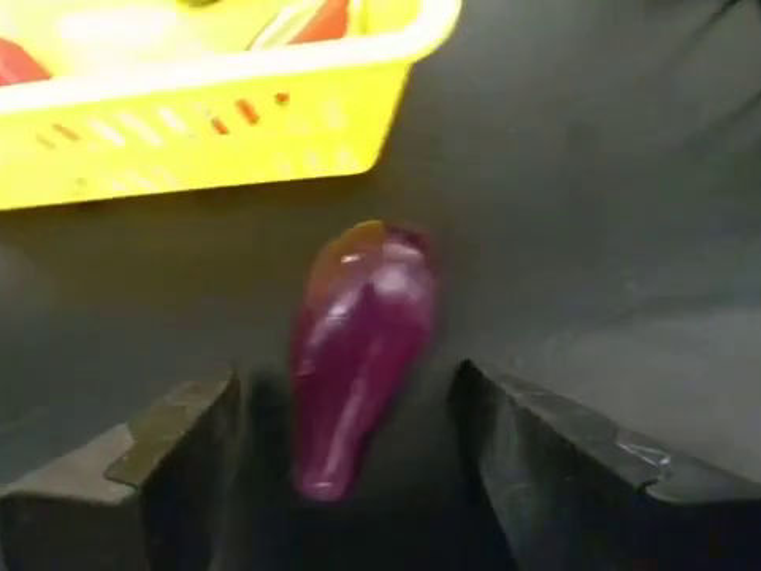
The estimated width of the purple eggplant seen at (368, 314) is 2.4 centimeters.
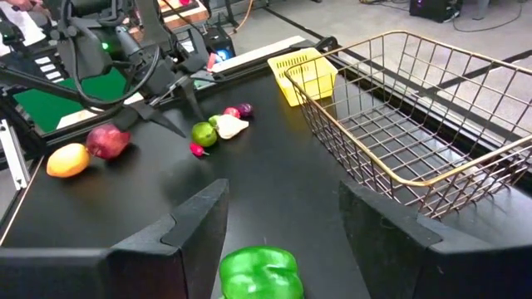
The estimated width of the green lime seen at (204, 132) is 4.4 centimeters.
